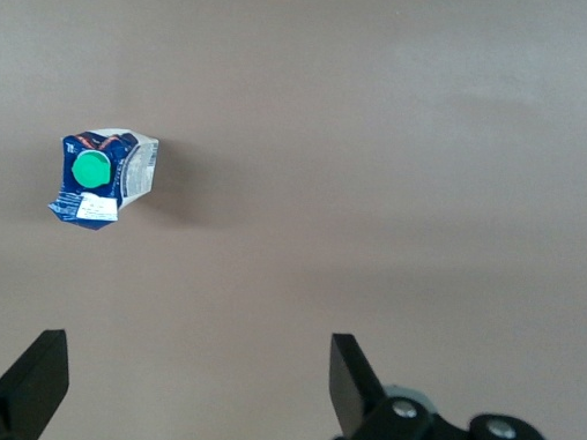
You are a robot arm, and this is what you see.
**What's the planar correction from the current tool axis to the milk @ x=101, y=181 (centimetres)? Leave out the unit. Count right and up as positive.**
(-10.4, 3.2)

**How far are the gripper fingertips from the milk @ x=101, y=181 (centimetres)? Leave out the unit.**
26.4

